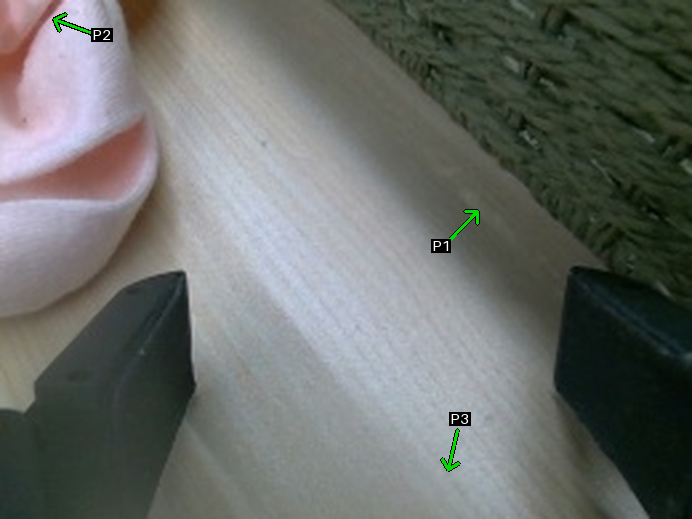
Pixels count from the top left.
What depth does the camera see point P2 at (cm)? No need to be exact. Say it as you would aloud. twelve centimetres
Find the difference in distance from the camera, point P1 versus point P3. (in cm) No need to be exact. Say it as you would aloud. two centimetres
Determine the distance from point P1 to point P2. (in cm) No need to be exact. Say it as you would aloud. ten centimetres
